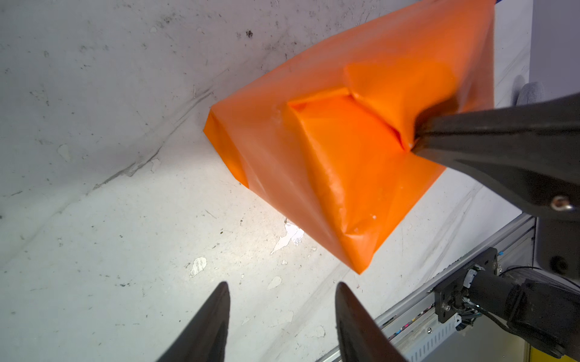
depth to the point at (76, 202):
5.9 inches.
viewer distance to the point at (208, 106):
7.1 inches.
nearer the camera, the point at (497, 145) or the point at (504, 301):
The point at (497, 145).
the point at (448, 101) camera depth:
3.6 inches.
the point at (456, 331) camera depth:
15.7 inches.
